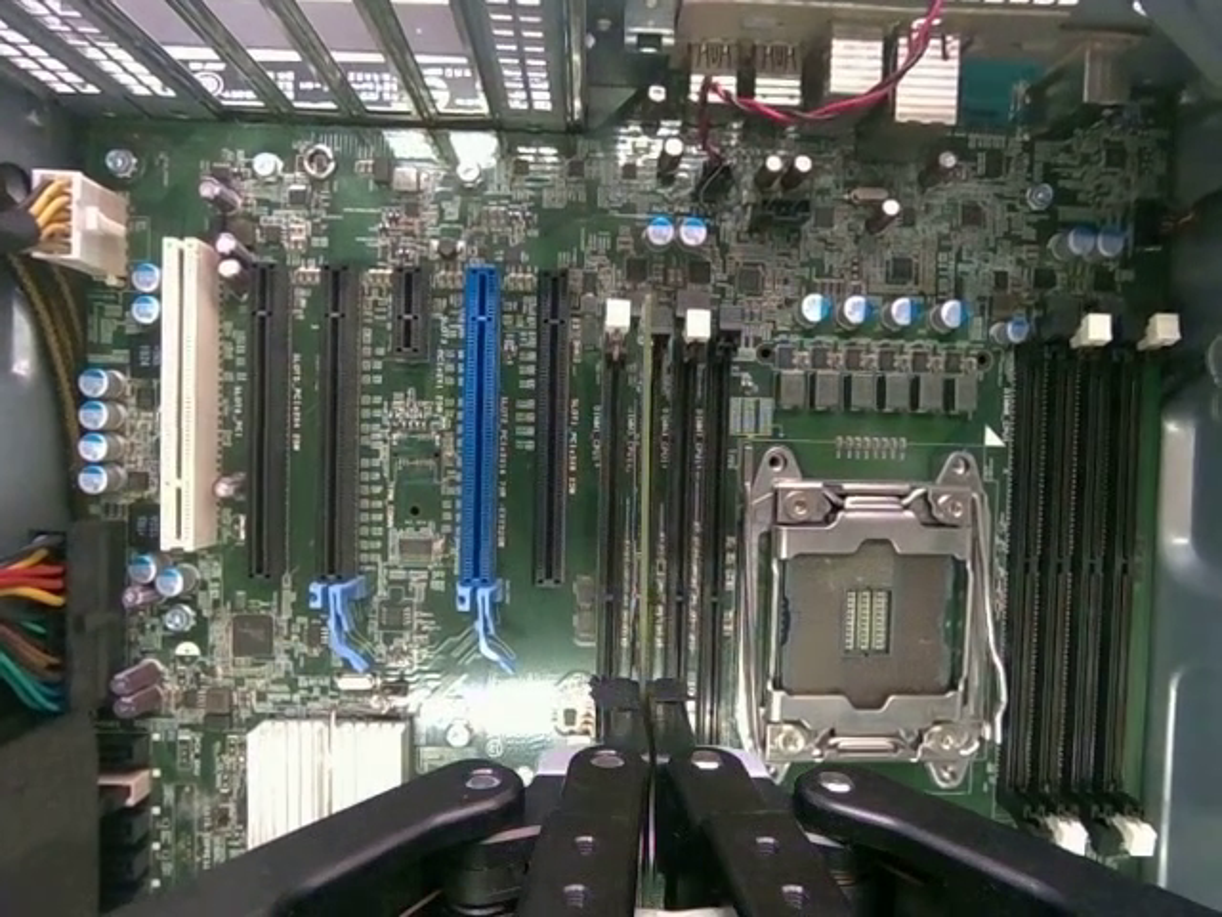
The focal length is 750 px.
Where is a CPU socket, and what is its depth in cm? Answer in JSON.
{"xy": [867, 574], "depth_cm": 22.3}
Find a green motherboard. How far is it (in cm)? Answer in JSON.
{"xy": [680, 354], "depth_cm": 21.9}
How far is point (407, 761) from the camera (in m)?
0.221
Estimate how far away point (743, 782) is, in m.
0.102
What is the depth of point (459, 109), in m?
0.208
